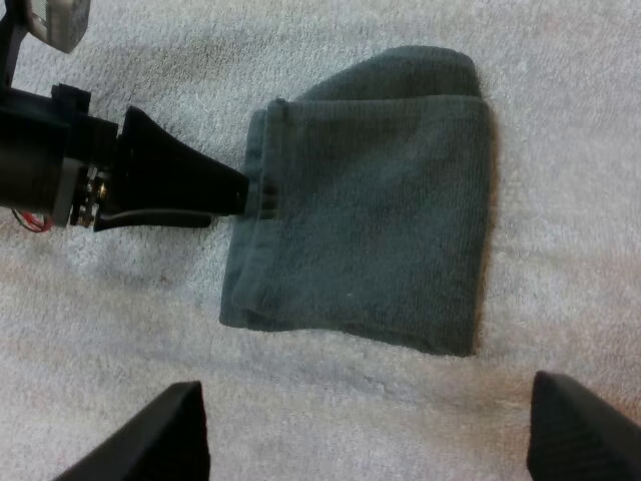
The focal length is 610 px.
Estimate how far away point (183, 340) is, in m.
0.384
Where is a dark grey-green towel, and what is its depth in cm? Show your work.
Location: (359, 234)
Opposite edges: (346, 331), (383, 55)
Apparent span = sqrt((383 - 346)**2 + (331 - 55)**2) = 278 px
True span ~ 16.7 cm
Distance = focal length * true span / apparent span = 610 * 16.7 / 278 = 36.6 cm
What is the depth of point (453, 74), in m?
0.352
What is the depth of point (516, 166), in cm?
33.5
